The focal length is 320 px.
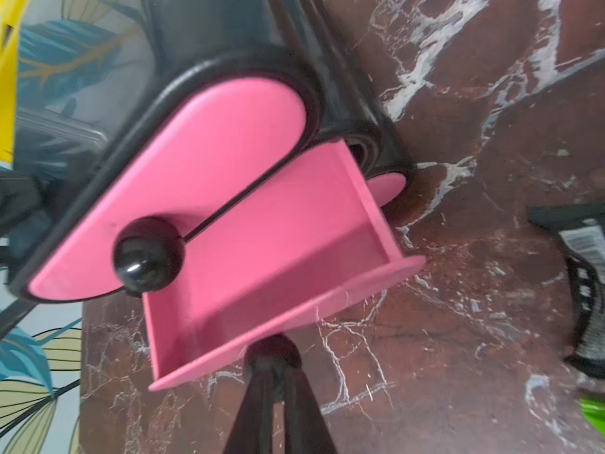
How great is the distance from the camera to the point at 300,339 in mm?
265

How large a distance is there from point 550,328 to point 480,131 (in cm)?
11.2

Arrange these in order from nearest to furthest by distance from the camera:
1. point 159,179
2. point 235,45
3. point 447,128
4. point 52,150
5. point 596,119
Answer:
1. point 235,45
2. point 159,179
3. point 52,150
4. point 596,119
5. point 447,128

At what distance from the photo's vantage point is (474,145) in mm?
213

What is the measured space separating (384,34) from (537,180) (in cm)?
15.0

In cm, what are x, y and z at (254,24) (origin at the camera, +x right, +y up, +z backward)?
(-1.5, 5.9, -9.6)

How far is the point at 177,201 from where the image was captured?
131 mm

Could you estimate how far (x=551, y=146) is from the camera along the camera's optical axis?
0.19m

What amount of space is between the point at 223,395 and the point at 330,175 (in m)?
0.25

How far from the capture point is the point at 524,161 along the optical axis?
0.651ft

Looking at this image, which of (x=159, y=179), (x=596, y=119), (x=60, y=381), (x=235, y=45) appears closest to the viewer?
(x=235, y=45)

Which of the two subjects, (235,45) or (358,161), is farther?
(358,161)

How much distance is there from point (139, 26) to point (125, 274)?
3.52 inches

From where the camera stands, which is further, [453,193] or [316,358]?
[316,358]

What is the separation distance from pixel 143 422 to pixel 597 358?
418 millimetres

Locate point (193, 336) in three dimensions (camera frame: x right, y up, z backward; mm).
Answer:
(-70, -64, -205)

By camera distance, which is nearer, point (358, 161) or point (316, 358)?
point (358, 161)

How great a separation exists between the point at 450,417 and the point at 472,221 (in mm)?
110

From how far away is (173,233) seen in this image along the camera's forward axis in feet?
0.45

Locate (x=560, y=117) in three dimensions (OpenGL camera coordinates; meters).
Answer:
(0.145, 0.059, -0.191)

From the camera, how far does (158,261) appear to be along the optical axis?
13.0 centimetres

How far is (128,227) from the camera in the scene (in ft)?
0.43

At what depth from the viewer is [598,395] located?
0.574ft
